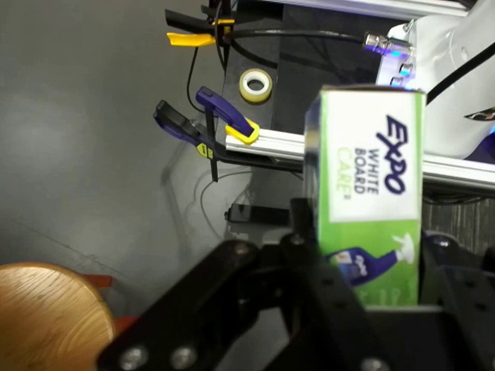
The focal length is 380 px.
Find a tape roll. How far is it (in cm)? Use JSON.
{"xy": [255, 85], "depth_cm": 53.9}
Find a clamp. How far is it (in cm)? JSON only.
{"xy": [230, 116], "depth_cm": 44.4}
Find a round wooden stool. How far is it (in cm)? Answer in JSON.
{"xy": [28, 320], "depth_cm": 65.5}
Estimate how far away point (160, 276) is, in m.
1.36
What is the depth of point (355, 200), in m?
0.13
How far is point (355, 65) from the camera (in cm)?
54.4
